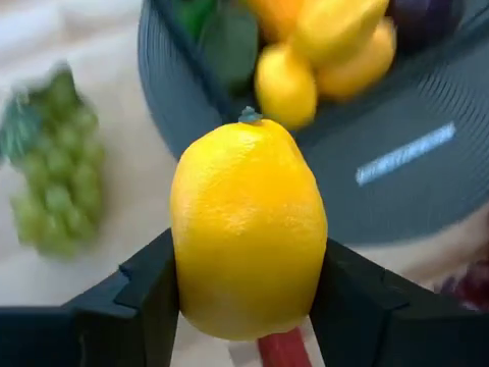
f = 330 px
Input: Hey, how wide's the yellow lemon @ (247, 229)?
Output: Looks like 40 millimetres.
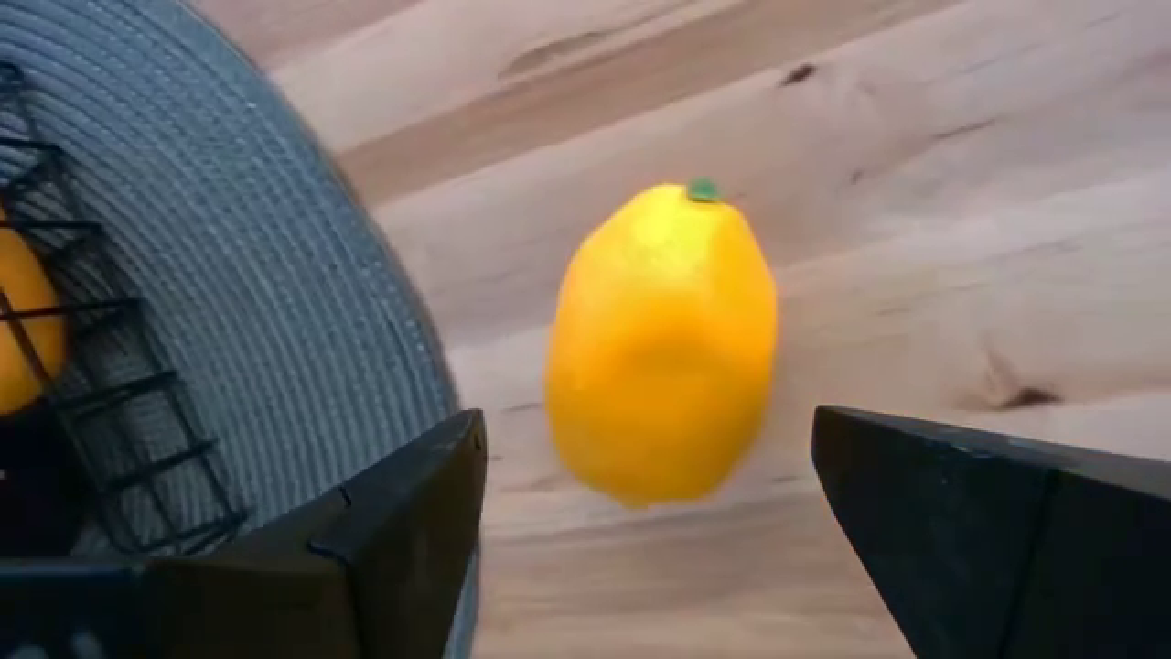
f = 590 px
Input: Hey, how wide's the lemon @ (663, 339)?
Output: Looks like 42 millimetres.
